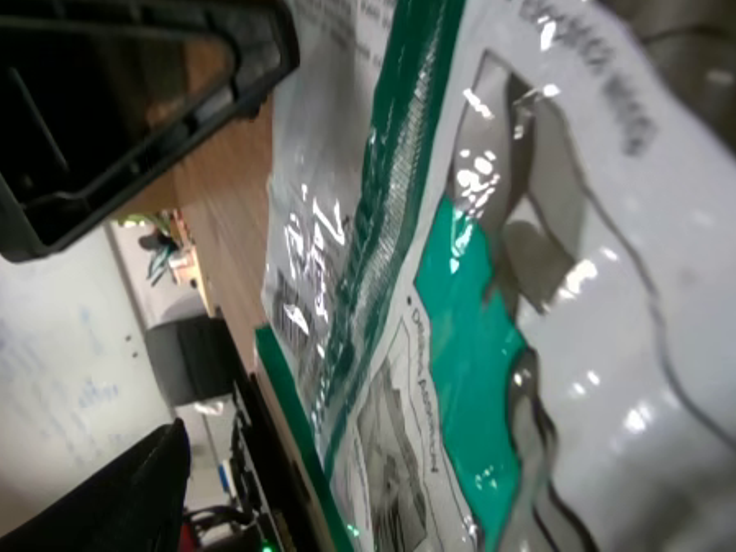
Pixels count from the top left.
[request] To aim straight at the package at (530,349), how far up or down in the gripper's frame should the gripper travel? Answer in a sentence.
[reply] That's 2.2 centimetres up, gripper frame.
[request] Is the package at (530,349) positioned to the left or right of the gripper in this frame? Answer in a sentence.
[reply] For the package at (530,349), it's right.
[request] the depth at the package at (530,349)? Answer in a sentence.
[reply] It's about 8.4 centimetres away.
